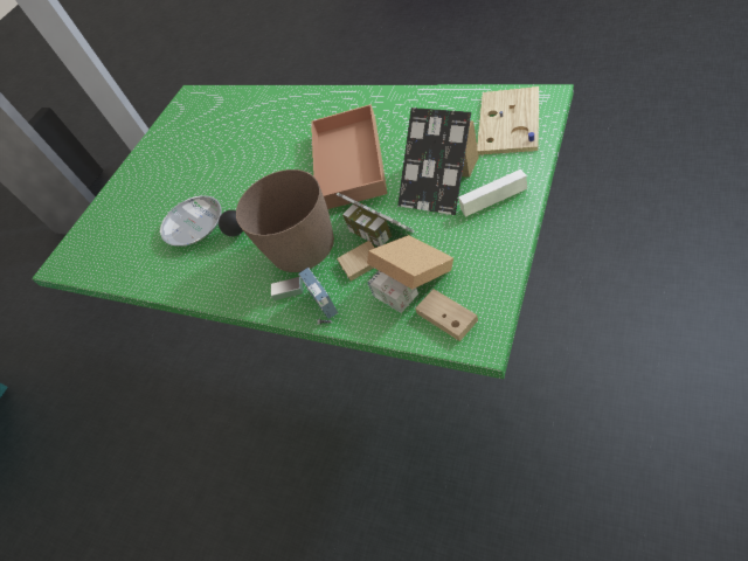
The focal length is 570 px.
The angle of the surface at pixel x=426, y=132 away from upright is 47°.
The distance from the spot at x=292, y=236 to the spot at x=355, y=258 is 13.1 centimeters.
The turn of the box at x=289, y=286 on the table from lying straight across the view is 7°.
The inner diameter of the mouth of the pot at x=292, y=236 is 16.1 centimeters.
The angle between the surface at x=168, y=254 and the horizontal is 0°.
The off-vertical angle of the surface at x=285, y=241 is 4°.
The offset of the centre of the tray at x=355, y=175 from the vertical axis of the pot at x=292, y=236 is 24.2 centimeters.
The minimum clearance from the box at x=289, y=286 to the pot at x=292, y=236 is 2.3 centimeters.
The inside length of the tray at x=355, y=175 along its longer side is 25.3 centimeters.
